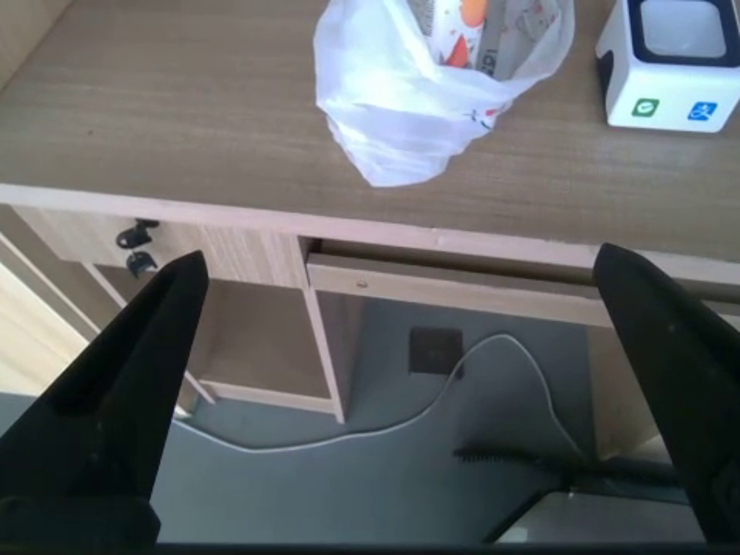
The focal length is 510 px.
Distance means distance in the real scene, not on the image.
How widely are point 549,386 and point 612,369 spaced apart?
144 millimetres

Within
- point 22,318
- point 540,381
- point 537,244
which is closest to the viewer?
point 537,244

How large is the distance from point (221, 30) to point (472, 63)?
287 mm

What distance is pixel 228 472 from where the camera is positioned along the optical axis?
97.6 cm

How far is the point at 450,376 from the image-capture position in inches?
42.25

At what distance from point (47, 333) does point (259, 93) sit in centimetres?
47.7

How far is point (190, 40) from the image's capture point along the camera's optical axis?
53.5cm

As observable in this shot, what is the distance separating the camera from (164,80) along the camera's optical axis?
49.9 centimetres

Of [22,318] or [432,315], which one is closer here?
[22,318]

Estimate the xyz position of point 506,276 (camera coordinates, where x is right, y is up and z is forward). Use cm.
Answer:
(13.9, 0.0, 51.6)

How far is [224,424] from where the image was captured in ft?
3.36

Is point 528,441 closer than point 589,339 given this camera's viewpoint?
Yes

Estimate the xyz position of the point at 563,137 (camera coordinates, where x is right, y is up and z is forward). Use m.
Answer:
(0.175, 0.127, 0.460)

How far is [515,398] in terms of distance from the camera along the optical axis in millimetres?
1050

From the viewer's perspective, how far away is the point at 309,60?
0.52 metres

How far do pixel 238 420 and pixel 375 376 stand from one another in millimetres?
304

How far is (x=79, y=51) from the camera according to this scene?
0.53m

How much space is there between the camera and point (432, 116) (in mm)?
370

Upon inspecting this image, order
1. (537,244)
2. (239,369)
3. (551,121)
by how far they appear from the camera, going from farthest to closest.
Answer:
(239,369) > (551,121) > (537,244)

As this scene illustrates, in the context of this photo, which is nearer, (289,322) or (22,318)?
(22,318)

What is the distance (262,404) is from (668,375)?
1.02 m

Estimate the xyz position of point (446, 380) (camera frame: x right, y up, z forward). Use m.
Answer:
(0.161, -0.221, 1.071)

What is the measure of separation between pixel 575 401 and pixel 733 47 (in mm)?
783
